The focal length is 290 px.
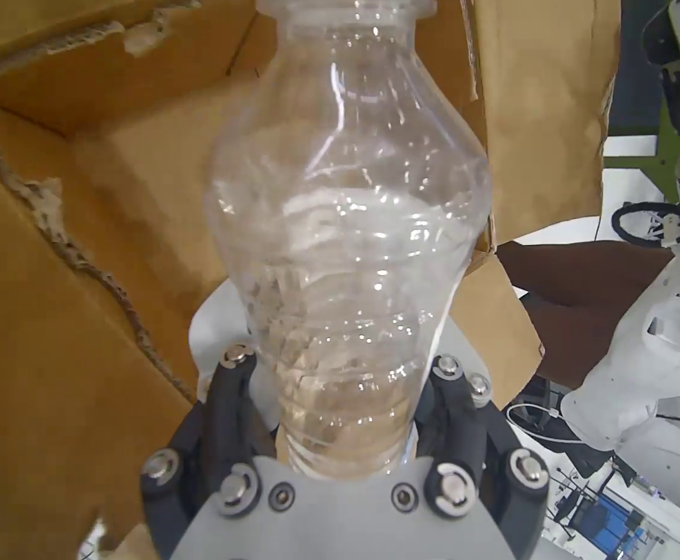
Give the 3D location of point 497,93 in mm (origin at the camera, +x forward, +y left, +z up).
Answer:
(230, -128, 152)

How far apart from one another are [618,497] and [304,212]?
17.172 feet

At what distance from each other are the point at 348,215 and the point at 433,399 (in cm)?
6.0

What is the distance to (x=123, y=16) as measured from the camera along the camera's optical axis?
0.124m

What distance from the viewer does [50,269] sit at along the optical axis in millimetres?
128

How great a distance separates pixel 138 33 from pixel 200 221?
179 millimetres

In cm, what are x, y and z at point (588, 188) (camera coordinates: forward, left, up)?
(27.9, -25.1, 9.3)

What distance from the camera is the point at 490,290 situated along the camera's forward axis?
11.17 inches

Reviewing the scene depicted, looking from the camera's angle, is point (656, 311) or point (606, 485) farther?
point (606, 485)

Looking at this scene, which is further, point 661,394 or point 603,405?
point 603,405

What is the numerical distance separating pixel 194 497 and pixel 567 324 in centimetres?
85.0

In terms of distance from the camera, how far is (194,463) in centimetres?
7.2

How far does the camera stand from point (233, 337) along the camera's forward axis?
0.103 metres

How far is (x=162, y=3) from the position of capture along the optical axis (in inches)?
5.07

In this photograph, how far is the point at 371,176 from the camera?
67mm

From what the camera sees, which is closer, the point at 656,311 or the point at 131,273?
the point at 131,273

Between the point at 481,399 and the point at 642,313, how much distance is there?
0.354m

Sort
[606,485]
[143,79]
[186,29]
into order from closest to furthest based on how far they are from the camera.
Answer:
1. [186,29]
2. [143,79]
3. [606,485]

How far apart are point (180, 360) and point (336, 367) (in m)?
0.169

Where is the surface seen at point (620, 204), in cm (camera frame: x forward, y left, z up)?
(178.6, -185.8, 50.4)

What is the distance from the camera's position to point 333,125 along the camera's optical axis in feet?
0.223

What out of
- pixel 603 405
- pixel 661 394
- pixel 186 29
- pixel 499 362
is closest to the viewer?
pixel 186 29

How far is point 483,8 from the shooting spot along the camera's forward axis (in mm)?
202
